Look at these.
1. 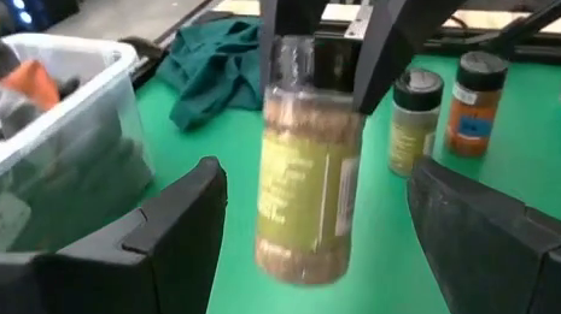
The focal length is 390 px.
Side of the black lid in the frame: right.
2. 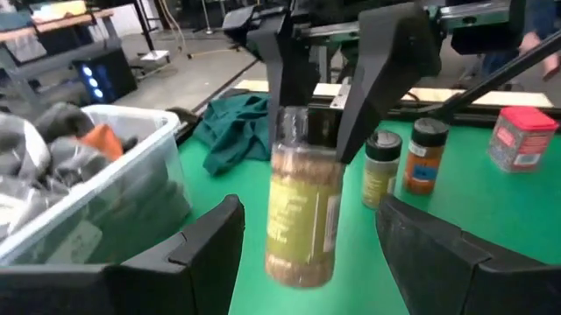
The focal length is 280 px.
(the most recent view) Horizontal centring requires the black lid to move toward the left.
